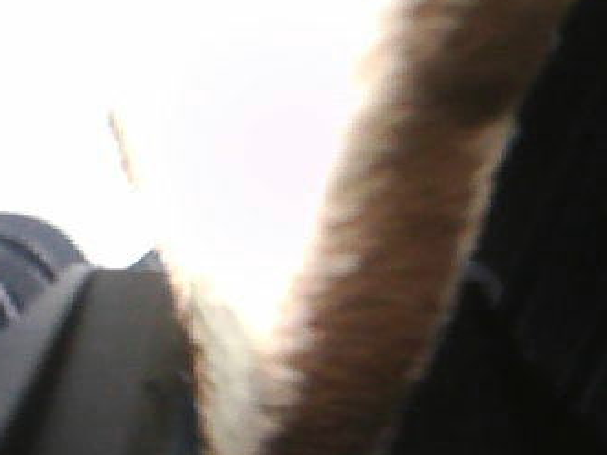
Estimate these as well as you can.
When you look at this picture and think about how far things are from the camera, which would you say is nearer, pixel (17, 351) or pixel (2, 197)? pixel (17, 351)
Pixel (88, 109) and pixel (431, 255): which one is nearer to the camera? pixel (431, 255)
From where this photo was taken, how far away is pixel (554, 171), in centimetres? around 12 cm
